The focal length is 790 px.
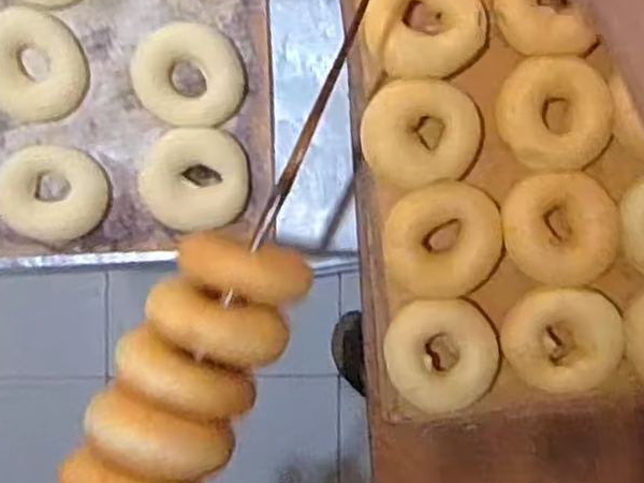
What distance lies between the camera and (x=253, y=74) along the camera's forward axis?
2.157ft

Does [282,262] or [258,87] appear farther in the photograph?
[258,87]

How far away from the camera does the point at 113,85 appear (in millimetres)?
659

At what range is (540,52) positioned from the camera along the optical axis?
0.584 metres

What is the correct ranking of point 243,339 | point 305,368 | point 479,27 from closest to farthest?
point 243,339 → point 479,27 → point 305,368

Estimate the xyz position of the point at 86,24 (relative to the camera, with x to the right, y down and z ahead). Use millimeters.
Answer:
(-188, -175, 654)

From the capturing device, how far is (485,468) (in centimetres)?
65.9

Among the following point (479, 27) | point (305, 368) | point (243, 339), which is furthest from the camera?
point (305, 368)

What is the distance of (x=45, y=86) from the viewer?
2.164ft

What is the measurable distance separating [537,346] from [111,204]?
0.359 m

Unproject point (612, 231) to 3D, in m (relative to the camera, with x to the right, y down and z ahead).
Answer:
(0.225, -0.008, 0.594)

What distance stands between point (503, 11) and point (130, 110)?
310 mm

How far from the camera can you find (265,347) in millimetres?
513

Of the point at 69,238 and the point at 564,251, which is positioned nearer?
the point at 564,251

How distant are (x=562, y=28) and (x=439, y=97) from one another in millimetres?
106

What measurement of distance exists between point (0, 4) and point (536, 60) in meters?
0.434

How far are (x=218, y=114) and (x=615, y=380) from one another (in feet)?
1.282

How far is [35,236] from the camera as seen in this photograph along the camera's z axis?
667mm

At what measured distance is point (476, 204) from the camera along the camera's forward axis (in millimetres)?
594

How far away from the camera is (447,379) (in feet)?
1.943

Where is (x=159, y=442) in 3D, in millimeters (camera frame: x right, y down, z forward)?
(-94, 118, 485)

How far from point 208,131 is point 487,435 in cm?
34.2

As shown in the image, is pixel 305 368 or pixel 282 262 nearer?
pixel 282 262
